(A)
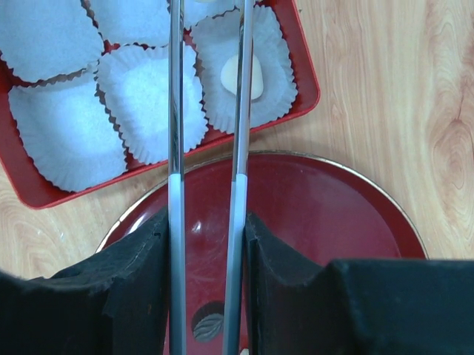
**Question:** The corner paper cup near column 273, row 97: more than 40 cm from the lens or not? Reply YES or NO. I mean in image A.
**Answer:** NO

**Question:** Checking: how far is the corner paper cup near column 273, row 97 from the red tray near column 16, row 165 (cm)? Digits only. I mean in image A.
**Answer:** 18.2

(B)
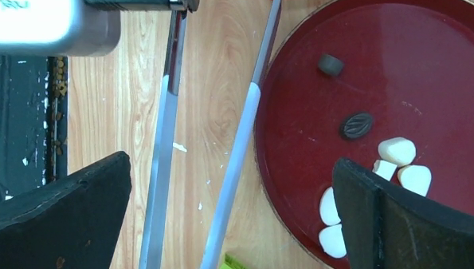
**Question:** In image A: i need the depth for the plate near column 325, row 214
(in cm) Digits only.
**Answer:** 28.0

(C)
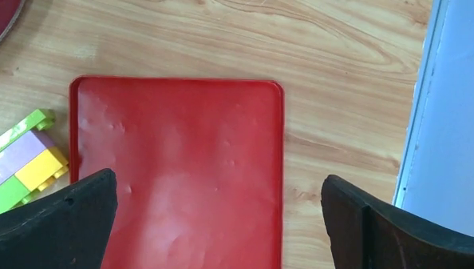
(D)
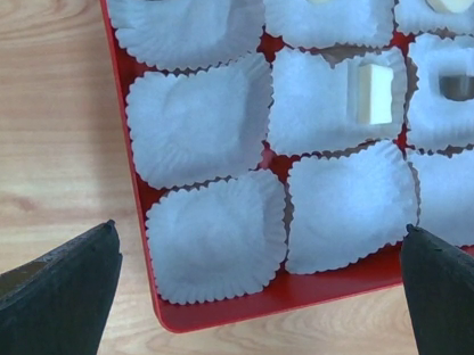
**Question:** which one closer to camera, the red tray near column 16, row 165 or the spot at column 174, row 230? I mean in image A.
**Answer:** spot at column 174, row 230

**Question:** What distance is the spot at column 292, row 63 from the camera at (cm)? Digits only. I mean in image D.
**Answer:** 27.9

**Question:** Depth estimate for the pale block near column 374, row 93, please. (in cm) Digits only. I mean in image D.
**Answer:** 28.8

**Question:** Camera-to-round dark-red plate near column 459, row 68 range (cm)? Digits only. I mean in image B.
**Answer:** 35.5

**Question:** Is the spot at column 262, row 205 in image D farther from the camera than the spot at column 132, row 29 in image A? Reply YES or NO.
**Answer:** YES

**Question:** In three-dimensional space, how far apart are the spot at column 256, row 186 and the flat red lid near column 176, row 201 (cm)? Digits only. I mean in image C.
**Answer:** 8.2

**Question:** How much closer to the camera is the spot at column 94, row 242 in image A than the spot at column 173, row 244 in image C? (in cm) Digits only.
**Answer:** 7.3

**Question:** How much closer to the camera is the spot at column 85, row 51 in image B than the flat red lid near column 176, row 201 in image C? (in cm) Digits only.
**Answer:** 26.1

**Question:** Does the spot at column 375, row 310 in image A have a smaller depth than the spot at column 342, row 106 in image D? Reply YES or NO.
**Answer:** YES

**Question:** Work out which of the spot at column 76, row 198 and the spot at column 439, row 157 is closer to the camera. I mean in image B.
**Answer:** spot at column 76, row 198

